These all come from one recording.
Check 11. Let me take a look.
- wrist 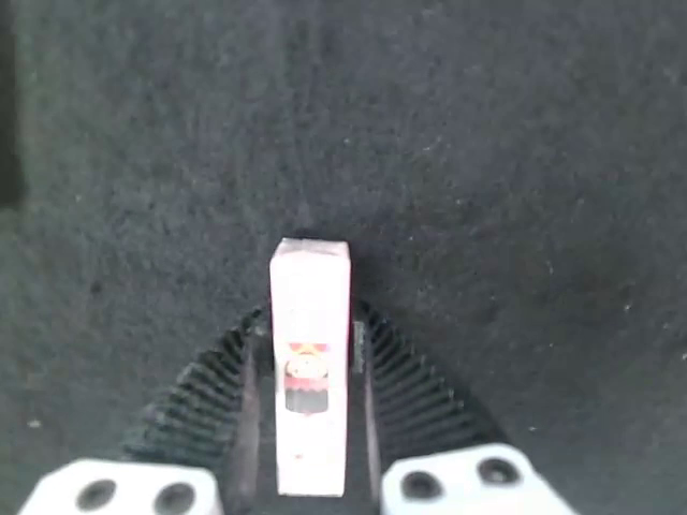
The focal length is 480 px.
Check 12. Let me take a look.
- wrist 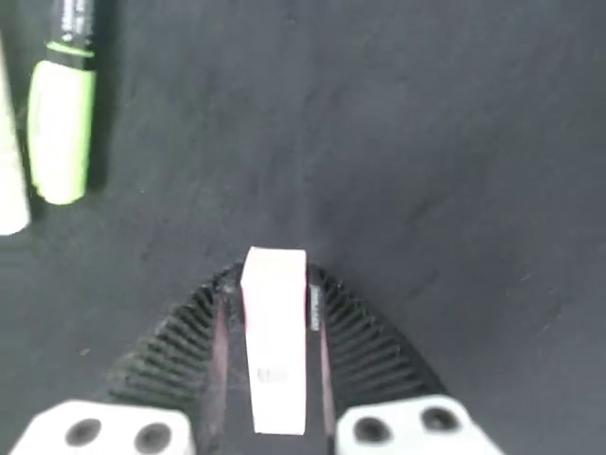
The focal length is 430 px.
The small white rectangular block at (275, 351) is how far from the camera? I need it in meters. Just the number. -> 0.129
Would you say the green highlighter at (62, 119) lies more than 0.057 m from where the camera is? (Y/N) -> Y
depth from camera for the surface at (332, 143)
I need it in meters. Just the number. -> 0.142
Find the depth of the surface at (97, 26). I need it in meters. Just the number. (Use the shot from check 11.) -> 0.104
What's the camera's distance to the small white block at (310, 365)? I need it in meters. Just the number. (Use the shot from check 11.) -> 0.118
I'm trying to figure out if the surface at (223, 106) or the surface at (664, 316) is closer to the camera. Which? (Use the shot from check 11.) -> surface at (223, 106)
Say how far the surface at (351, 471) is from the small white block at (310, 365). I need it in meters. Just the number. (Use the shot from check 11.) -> 0.067
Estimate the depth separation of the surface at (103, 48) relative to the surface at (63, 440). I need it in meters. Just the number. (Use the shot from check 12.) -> 0.054
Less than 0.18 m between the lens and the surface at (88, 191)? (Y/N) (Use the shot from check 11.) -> Y
